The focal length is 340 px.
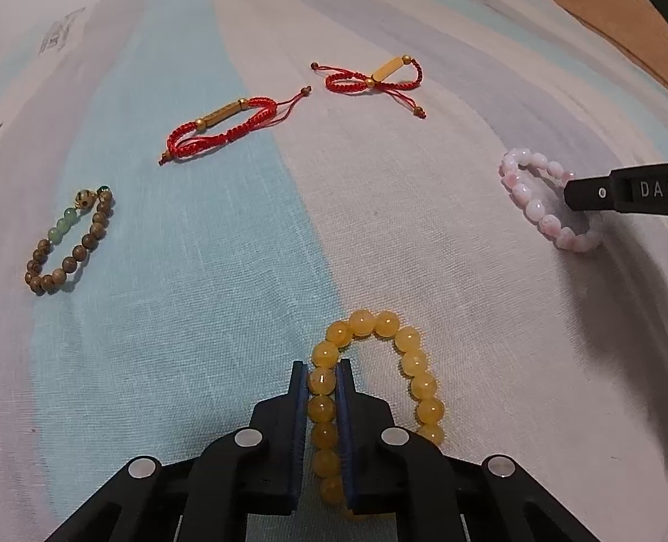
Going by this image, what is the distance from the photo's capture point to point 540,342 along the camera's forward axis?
0.439 feet

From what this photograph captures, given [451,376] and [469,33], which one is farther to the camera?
[469,33]

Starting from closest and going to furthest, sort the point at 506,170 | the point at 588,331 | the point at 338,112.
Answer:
1. the point at 588,331
2. the point at 506,170
3. the point at 338,112

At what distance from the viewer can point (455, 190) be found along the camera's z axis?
0.177 meters

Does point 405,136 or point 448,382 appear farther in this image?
point 405,136

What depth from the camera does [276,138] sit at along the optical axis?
0.191 meters

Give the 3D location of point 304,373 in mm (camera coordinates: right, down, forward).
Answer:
(-10, 35, 113)

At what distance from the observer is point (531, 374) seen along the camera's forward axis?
0.413 ft

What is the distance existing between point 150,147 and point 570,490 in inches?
11.73

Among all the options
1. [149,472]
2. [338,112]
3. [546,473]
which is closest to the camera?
[149,472]

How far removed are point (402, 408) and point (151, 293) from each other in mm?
114

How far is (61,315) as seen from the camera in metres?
0.125

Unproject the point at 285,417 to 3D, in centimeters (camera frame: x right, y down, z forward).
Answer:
(-1.3, 3.9, 8.5)

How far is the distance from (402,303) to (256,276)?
62 mm

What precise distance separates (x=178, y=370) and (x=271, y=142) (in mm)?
135

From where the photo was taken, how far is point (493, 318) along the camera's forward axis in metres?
0.139

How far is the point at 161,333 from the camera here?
4.97 inches

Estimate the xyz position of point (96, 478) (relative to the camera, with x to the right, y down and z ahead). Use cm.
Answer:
(-9.3, 8.0, 9.2)

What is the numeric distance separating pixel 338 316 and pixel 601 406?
13.7 centimetres

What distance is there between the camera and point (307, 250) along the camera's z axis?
150 mm

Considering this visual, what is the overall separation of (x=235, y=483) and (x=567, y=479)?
0.136 m

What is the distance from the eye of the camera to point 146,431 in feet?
0.347

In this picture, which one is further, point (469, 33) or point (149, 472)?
point (469, 33)
